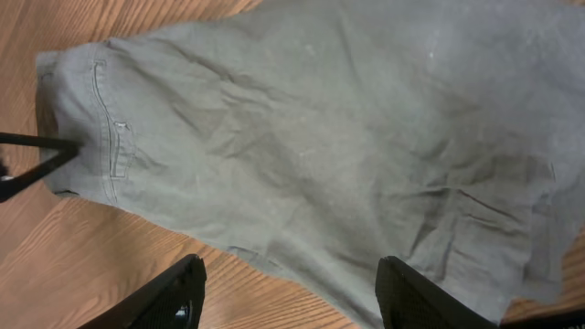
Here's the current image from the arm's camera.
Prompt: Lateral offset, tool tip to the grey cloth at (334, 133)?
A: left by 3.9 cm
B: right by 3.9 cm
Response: B: right by 3.9 cm

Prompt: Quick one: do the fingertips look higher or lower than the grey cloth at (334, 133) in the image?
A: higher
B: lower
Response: B: lower

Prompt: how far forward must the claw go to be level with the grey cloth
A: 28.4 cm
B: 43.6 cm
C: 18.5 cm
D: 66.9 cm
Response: C: 18.5 cm

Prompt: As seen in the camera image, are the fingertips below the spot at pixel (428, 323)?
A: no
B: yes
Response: A: no

